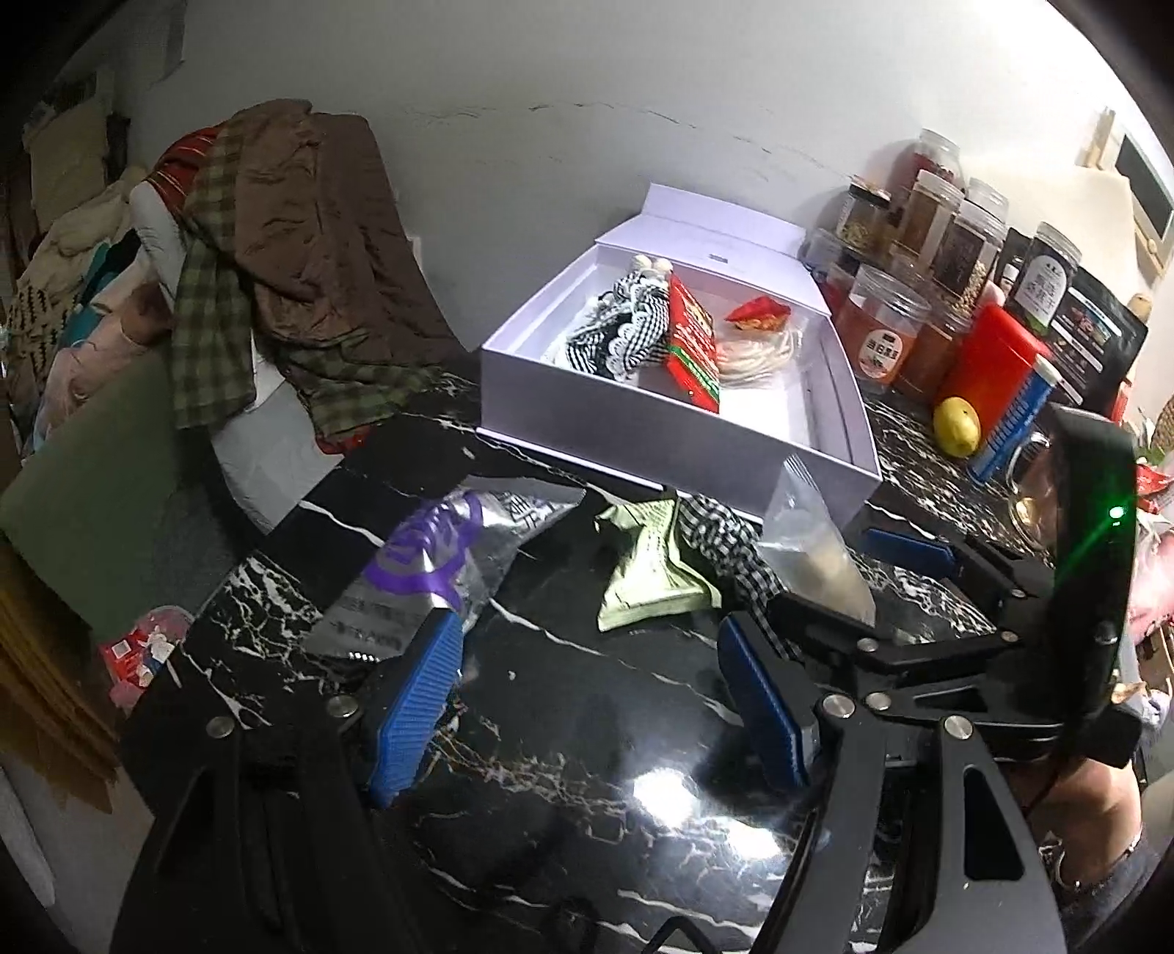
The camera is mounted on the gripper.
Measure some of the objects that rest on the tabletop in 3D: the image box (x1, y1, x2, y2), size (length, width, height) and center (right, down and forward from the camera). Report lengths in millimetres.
1. green snack packet: [597, 500, 721, 632]; [53, 53, 27]; [26, 39, 198] mm

